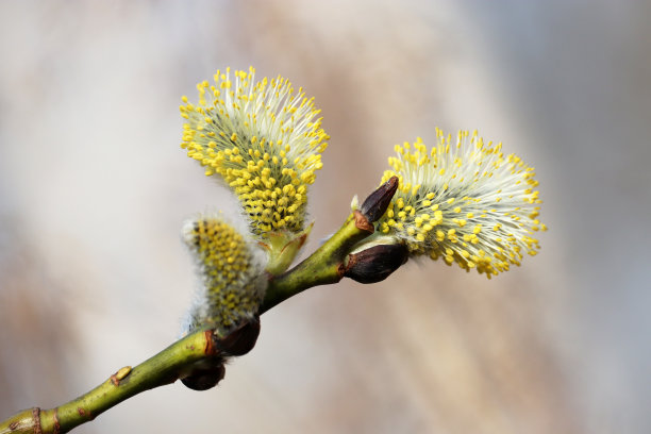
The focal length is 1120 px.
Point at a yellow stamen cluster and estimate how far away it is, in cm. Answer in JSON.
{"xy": [256, 145], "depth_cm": 18.4}
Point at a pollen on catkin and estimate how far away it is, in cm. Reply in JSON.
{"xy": [463, 203], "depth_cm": 18.2}
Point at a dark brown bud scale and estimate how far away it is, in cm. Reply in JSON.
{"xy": [376, 263], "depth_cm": 17.5}
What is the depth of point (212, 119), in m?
0.19
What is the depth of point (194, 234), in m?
0.16
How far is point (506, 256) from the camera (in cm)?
18.3
